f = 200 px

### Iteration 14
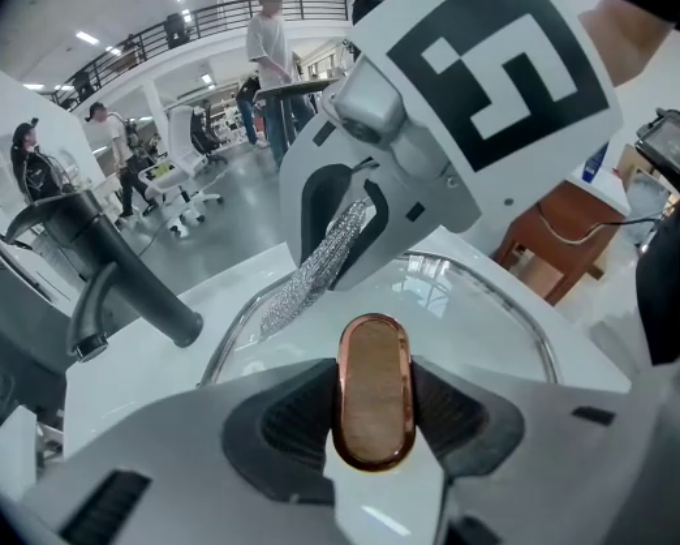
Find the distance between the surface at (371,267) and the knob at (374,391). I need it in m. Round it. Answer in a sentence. The knob at (374,391) lies at a distance from the surface at (371,267) of about 0.09 m.

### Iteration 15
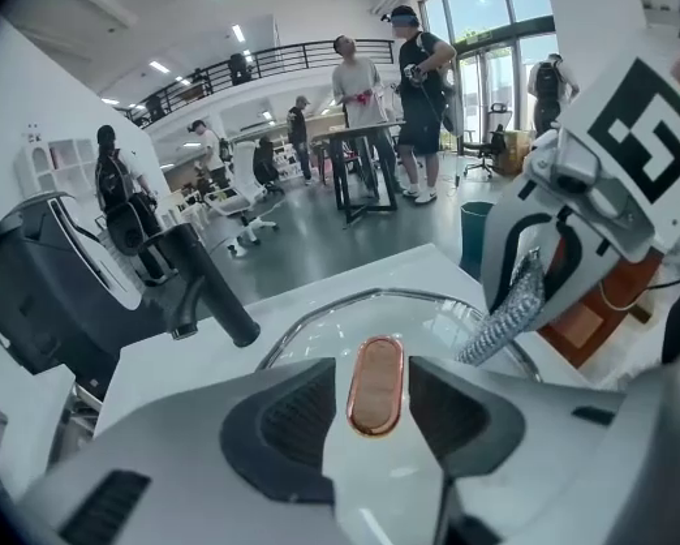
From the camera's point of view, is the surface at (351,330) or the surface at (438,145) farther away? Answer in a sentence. Seen from the camera, of the surface at (438,145) and the surface at (351,330) the further one is the surface at (438,145).
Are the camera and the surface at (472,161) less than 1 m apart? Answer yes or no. No.
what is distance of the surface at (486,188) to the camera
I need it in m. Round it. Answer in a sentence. The range from the camera to the surface at (486,188) is 1.78 m.
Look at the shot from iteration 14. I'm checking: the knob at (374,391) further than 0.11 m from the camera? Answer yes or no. No.
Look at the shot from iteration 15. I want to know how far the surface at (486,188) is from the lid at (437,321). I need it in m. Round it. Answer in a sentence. The vector from the surface at (486,188) to the lid at (437,321) has a length of 2.45 m.
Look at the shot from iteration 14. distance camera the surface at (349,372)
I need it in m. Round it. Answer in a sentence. The camera depth at the surface at (349,372) is 0.08 m.
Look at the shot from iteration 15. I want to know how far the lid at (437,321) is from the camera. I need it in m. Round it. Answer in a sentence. The estimated depth of the lid at (437,321) from the camera is 0.24 m.
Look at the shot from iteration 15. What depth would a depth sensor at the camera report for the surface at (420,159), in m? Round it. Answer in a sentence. The camera is separated from the surface at (420,159) by 1.57 m.
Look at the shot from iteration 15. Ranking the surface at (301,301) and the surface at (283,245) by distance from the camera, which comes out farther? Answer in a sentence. In terms of distance to the camera, between the surface at (301,301) and the surface at (283,245) the larger belongs to the surface at (283,245).
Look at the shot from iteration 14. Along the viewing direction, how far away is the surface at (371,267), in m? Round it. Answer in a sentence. In camera coordinates, the surface at (371,267) has a depth of 0.14 m.
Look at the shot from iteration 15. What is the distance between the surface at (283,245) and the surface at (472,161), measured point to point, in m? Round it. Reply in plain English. Straight-line distance, the surface at (283,245) to the surface at (472,161): 3.01 m.
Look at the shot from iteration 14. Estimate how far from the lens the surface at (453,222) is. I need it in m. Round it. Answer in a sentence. The range from the camera to the surface at (453,222) is 0.11 m.
